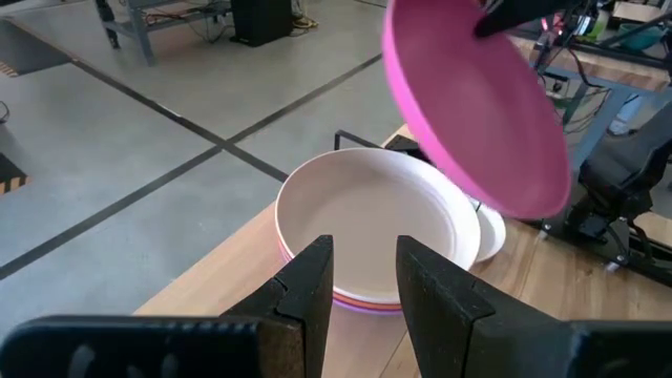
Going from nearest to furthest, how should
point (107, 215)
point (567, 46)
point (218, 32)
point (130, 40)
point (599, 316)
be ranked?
point (599, 316), point (567, 46), point (107, 215), point (130, 40), point (218, 32)

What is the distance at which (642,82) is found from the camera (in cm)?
126.5

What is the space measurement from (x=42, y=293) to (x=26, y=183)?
77.2cm

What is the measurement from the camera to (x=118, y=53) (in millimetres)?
2993

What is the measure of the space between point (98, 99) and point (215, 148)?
3.571 feet

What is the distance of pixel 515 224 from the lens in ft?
1.998

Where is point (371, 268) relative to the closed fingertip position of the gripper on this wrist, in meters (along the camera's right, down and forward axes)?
(0.022, 0.056, 0.224)

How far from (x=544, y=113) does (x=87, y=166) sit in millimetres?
2250

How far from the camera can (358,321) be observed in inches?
11.60

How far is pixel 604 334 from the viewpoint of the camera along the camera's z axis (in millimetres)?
35

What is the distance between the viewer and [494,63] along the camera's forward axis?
296 millimetres

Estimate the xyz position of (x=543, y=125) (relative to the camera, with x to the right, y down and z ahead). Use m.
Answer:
(0.168, -0.054, 0.276)

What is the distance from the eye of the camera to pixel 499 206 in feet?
0.654

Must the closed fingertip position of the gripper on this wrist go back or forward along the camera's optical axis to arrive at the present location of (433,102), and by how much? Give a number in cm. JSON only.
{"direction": "forward", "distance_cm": 12.8}

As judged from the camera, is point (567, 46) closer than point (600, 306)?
No

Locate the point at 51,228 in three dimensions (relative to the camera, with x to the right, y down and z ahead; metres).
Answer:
(-1.325, 0.169, 1.555)

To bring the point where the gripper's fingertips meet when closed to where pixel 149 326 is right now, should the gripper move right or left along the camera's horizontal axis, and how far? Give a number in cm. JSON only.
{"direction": "left", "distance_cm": 3.0}

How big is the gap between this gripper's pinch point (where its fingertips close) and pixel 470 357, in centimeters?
5.2

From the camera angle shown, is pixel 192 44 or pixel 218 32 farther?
pixel 218 32

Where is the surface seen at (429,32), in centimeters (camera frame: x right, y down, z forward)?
(7.2, -12.5, 26.4)

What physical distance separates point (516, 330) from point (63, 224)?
202.4 cm

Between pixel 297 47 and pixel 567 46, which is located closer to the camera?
pixel 567 46

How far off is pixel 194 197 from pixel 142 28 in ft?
6.103

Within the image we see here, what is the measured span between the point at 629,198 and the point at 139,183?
2002 mm

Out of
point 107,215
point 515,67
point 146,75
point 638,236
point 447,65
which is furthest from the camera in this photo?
point 146,75

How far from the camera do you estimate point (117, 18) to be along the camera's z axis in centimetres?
297.1

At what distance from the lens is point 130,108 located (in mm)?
2343
